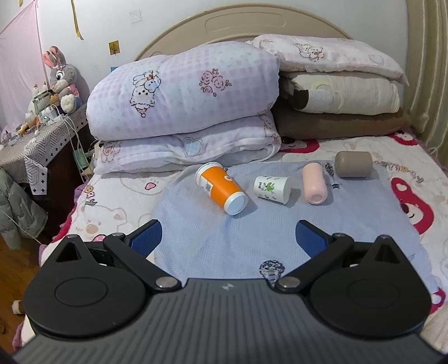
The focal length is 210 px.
Query: Does the orange paper cup seen at [212, 177] have a width above 100 millimetres?
Options: Yes | No
Result: No
Query: To drag the pink cup seen at [315, 187] across to the brown cushion seen at [294, 124], does it go up or down in the image?
Options: down | up
Result: up
Query: Can you tell me if the orange paper cup seen at [212, 177] is right or left of the pink cup seen at [315, 187] in this shot?
Options: left | right
Result: left
Query: Taking the brown cushion seen at [294, 124] as the reference point, is the orange paper cup seen at [212, 177] to the right or to the left in the picture?
Options: right | left
Result: left
